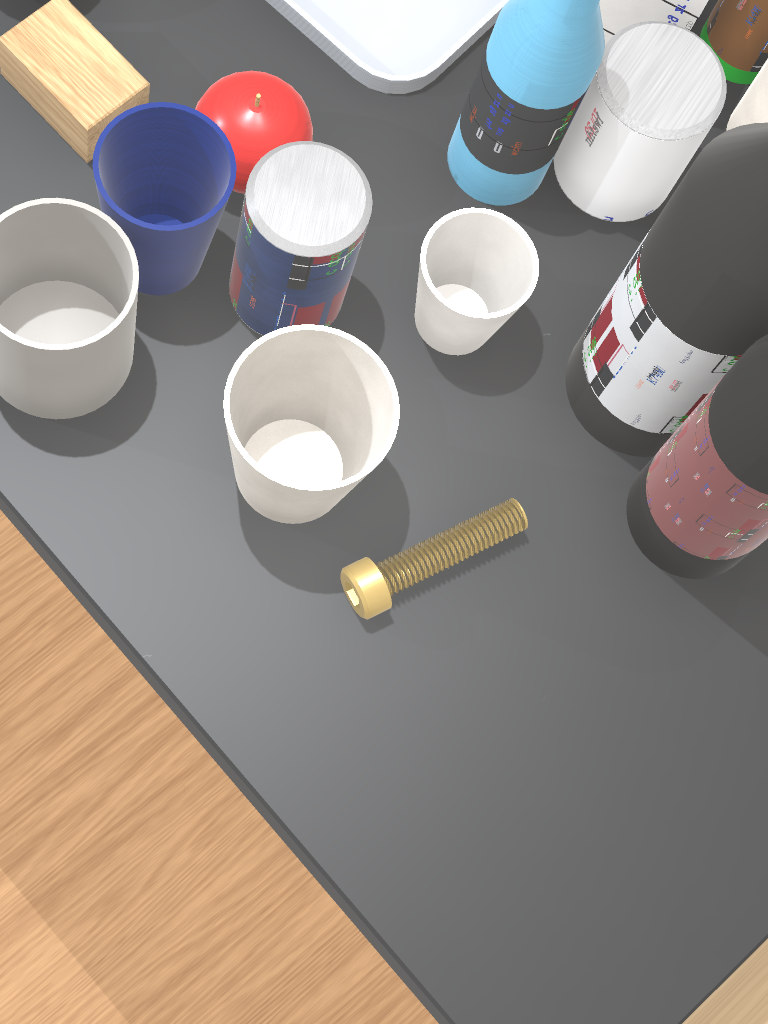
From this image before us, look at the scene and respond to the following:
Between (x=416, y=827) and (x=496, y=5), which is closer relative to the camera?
(x=416, y=827)

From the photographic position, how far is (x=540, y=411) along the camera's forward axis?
1096 millimetres

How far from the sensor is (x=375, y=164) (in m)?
1.13

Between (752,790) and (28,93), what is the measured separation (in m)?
0.57

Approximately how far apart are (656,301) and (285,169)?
0.20 metres

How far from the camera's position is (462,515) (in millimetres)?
1070

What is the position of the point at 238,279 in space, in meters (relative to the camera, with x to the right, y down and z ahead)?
(-0.080, -0.128, 1.048)

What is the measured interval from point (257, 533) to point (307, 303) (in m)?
0.13

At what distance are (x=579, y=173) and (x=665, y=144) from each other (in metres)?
0.07

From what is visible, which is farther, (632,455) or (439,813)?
(632,455)

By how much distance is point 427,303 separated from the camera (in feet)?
3.43

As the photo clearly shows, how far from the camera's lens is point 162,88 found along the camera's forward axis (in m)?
1.12

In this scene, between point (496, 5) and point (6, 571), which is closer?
point (496, 5)

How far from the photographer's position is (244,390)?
39.32 inches

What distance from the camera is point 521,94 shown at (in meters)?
1.01

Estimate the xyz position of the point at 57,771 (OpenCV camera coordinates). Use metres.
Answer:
(-0.329, 0.262, 1.919)

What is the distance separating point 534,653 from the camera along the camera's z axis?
1.05m
